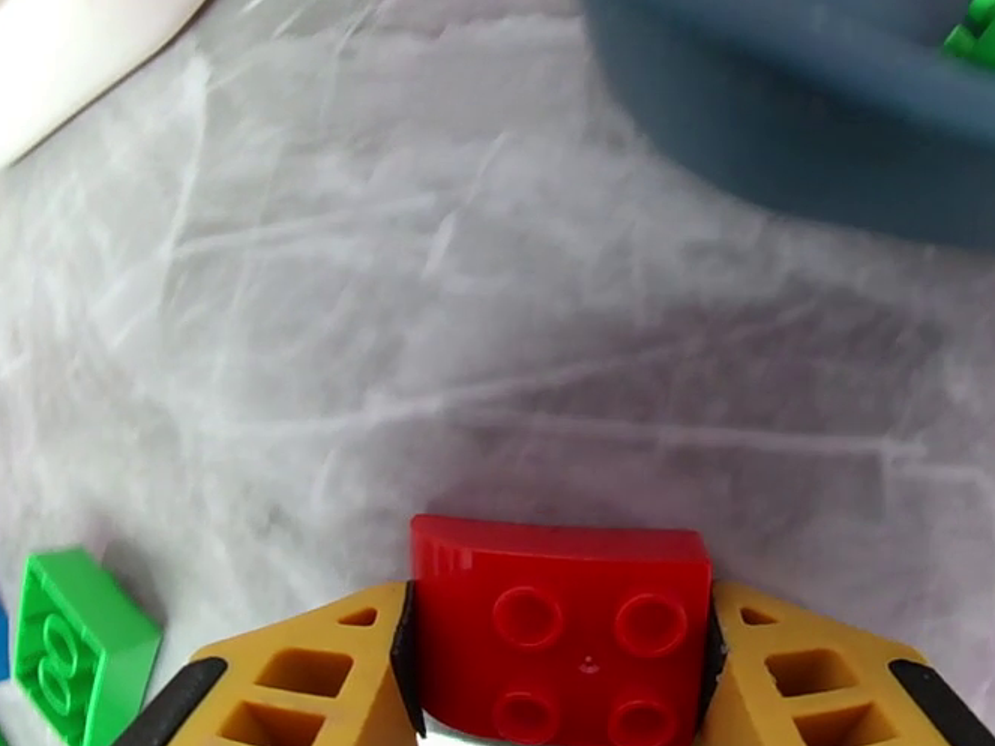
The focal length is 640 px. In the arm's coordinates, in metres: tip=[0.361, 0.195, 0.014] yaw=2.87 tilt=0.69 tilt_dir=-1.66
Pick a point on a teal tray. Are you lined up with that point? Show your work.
Teal tray: at (836, 141)
Spot straight below the gripper: (565, 614)
Offset right in the picture ≈ 0.034 m
Offset up in the picture ≈ 0.057 m
Picture right, in the arm's axes = (cos(yaw), sin(yaw)) = (cos(2.87), sin(2.87)) = (-0.963, 0.268)
Picture up, in the arm's axes = (-sin(yaw), cos(yaw)) = (-0.268, -0.963)
Move = offset right × picture right + offset up × picture up = 0.034 × (-0.963, 0.268) + 0.057 × (-0.268, -0.963) = (-0.048, -0.046) m
New position = tip + move = (0.361, 0.195) + (-0.048, -0.046) = (0.313, 0.149) m
Length of the move = √((-0.048)² + (-0.046)²) = 0.066 m
Lined up (within 0.02 m)? 0.066 ≥ 0.02, so no
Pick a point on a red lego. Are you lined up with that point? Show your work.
Red lego: at (562, 592)
Spot straight below the gripper: (565, 614)
Offset right in the picture ≈ 0.001 m
Offset up in the picture ≈ 0.007 m
Picture right, in the arm's axes = (cos(yaw), sin(yaw)) = (cos(2.87), sin(2.87)) = (-0.963, 0.268)
Picture up, in the arm's axes = (-sin(yaw), cos(yaw)) = (-0.268, -0.963)
Move = offset right × picture right + offset up × picture up = 0.001 × (-0.963, 0.268) + 0.007 × (-0.268, -0.963) = (-0.003, -0.006) m
New position = tip + move = (0.361, 0.195) + (-0.003, -0.006) = (0.358, 0.189) m
Length of the move = √((-0.003)² + (-0.006)²) = 0.007 m
Lined up (within 0.02 m)? 0.007 < 0.02, so yes
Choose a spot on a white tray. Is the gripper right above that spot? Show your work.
White tray: at (72, 6)
Spot straight below the gripper: (565, 614)
Offset right in the picture ≈ -0.101 m
Offset up in the picture ≈ 0.112 m
Picture right, in the arm's axes = (cos(yaw), sin(yaw)) = (cos(2.87), sin(2.87)) = (-0.963, 0.268)
Picture up, in the arm's axes = (-sin(yaw), cos(yaw)) = (-0.268, -0.963)
Move = offset right × picture right + offset up × picture up = -0.101 × (-0.963, 0.268) + 0.112 × (-0.268, -0.963) = (0.067, -0.135) m
New position = tip + move = (0.361, 0.195) + (0.067, -0.135) = (0.428, 0.060) m
Length of the move = √(0.067² + (-0.135)²) = 0.151 m
Lined up (within 0.02 m)? 0.151 ≥ 0.02, so no
